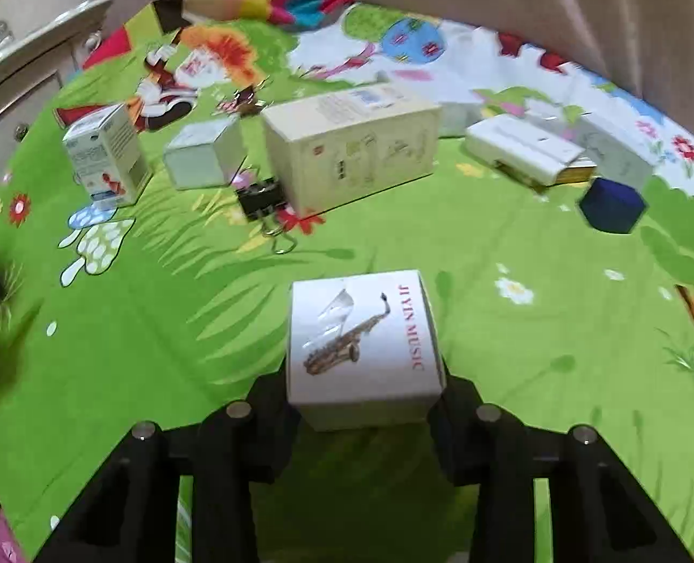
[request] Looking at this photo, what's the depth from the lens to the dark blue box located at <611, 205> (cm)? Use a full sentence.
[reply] The estimated depth of the dark blue box located at <611, 205> from the camera is 15.9cm.
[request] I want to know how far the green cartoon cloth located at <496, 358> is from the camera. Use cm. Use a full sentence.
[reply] The range from the camera to the green cartoon cloth located at <496, 358> is 12.7cm.
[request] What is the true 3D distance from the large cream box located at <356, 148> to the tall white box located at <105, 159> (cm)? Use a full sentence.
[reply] The 3D distance between the large cream box located at <356, 148> and the tall white box located at <105, 159> comes to 16.7cm.
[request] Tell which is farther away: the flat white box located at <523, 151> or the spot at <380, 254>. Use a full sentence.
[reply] Of the flat white box located at <523, 151> and the spot at <380, 254>, the more distant from the viewpoint is the flat white box located at <523, 151>.
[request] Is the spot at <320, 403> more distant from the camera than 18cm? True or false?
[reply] False.
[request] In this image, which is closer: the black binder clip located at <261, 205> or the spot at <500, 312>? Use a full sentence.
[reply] Comparing the black binder clip located at <261, 205> with the spot at <500, 312>, the nearer to the camera is the spot at <500, 312>.
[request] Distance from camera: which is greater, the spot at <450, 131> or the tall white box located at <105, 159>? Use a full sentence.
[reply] Of the spot at <450, 131> and the tall white box located at <105, 159>, the one with the larger depth is the spot at <450, 131>.
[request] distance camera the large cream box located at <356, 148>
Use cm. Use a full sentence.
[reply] Seen from the camera, the large cream box located at <356, 148> lies at a depth of 16.3cm.
